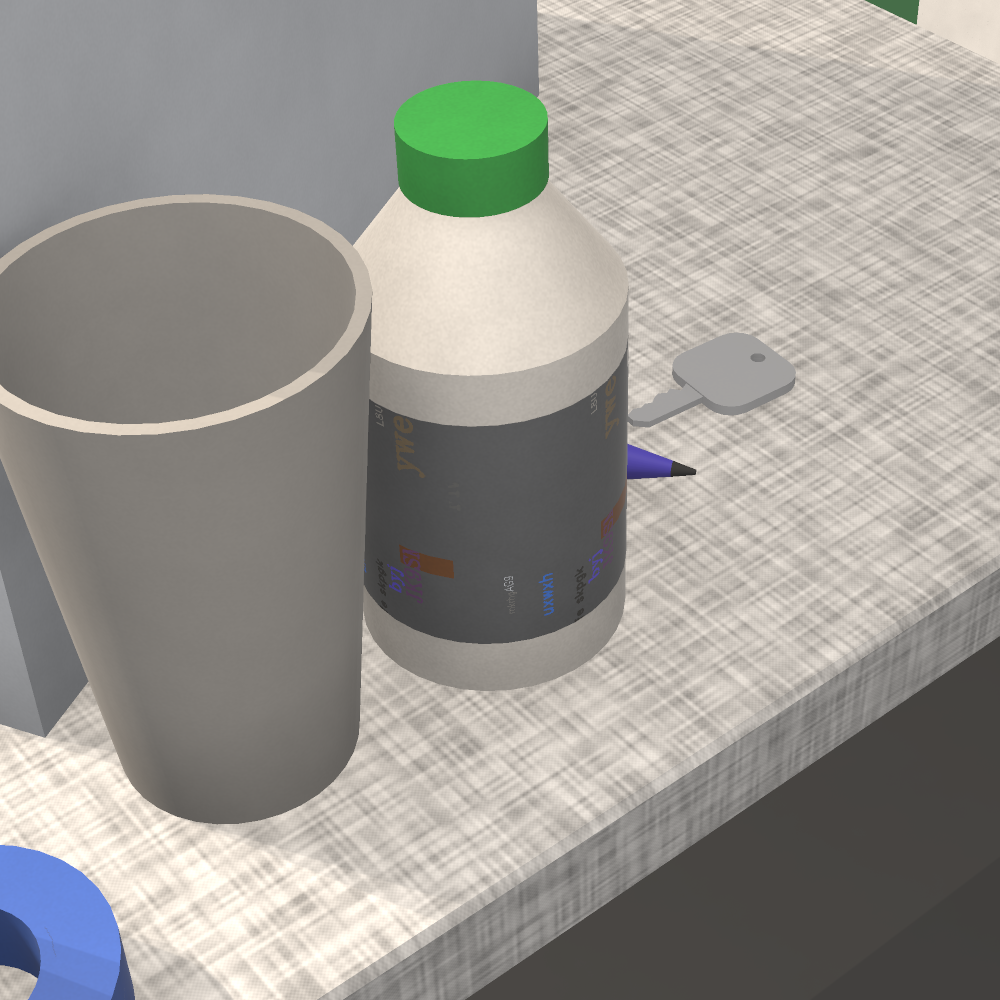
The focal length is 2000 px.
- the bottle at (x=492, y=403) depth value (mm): 396
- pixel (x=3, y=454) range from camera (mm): 364
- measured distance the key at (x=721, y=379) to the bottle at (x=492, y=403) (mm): 146
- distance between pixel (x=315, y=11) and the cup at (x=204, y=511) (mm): 179
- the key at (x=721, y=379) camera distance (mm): 528
